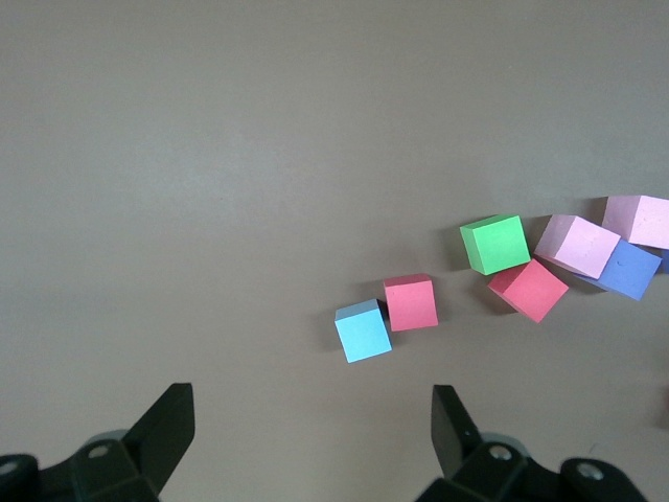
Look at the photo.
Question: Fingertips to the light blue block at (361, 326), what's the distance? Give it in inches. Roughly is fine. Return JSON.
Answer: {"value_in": 14}

